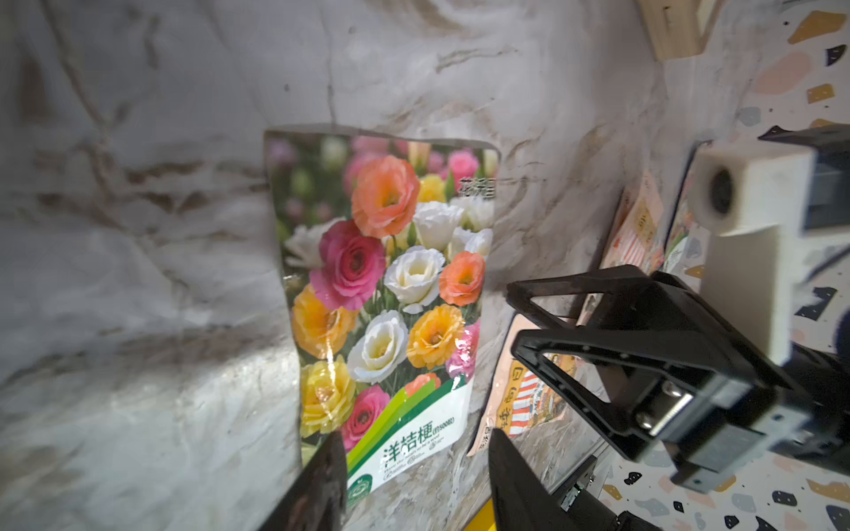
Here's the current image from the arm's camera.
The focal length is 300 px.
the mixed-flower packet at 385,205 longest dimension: 17.2 cm
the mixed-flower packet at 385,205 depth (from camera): 12.2 cm
